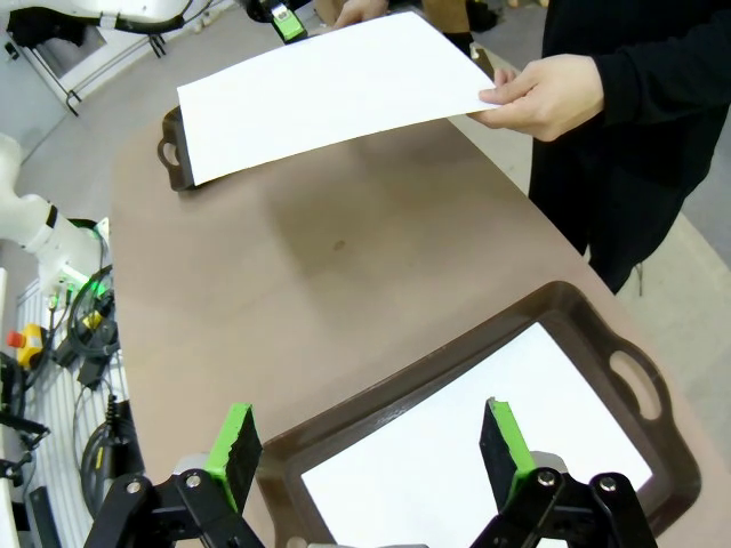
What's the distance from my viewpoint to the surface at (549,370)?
Roughly 13.5in.
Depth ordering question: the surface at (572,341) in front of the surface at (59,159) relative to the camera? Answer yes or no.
Yes
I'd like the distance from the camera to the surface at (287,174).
It's about 21.5in away.
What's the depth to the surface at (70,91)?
Looks like 101.9in.
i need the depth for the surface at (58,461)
I'd say 20.4in.
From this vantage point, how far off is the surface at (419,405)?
Roughly 14.3in from the viewpoint.
